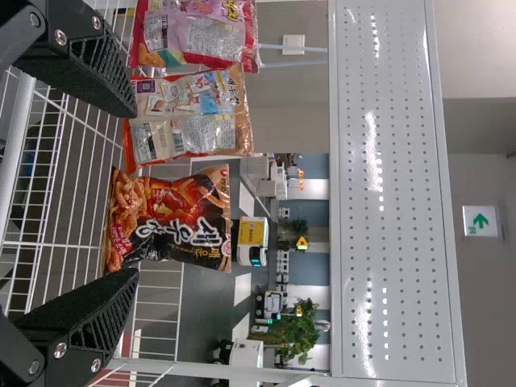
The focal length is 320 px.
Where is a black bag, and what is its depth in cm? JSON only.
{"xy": [173, 218], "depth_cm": 47.1}
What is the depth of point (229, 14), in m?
0.557
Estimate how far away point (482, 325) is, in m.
2.179
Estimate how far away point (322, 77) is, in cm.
165.1
